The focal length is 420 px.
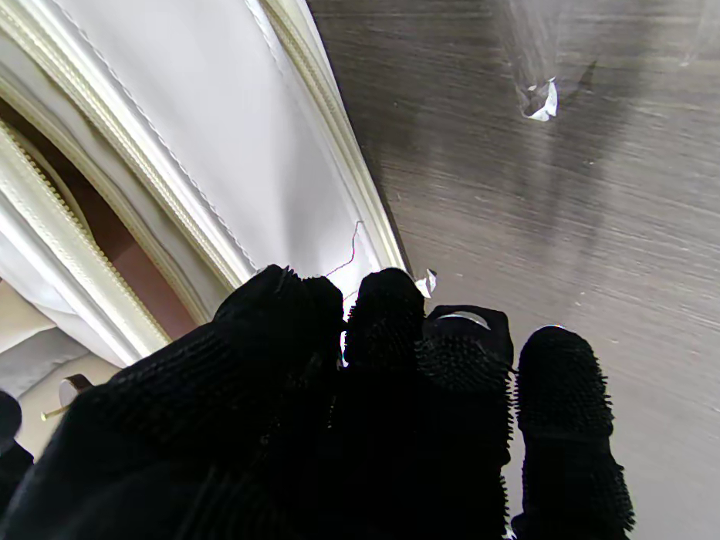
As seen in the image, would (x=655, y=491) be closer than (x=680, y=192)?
No

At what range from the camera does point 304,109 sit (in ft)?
0.47

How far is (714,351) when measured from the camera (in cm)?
14.4

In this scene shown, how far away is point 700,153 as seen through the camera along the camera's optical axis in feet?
0.35

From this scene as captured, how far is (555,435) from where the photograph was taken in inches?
4.03

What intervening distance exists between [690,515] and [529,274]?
17.4 centimetres

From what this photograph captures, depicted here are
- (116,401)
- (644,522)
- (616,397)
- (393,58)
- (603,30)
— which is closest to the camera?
(116,401)

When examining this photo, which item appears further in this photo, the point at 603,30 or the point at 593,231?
the point at 593,231

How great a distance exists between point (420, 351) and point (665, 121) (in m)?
0.08

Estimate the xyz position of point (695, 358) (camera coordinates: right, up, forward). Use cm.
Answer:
(11.5, -3.0, 15.0)

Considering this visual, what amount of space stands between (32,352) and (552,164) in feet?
2.94

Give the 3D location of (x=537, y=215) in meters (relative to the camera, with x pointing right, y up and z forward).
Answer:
(0.059, 0.018, 0.146)

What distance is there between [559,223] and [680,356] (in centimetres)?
6.7

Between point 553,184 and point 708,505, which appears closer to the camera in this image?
point 553,184

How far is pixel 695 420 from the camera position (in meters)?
0.17

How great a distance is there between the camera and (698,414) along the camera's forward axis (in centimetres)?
16.8

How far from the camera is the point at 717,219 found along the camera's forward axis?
114 mm

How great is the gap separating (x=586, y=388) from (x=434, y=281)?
0.11 m

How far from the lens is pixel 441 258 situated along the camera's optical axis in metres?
0.19

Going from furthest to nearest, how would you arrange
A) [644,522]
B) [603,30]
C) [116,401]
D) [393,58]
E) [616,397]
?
[644,522], [616,397], [393,58], [603,30], [116,401]

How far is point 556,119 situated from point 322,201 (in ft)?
0.26

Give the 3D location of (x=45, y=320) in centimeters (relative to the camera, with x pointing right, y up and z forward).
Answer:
(-63.2, -10.1, 79.9)

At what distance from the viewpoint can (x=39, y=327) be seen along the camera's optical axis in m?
0.78
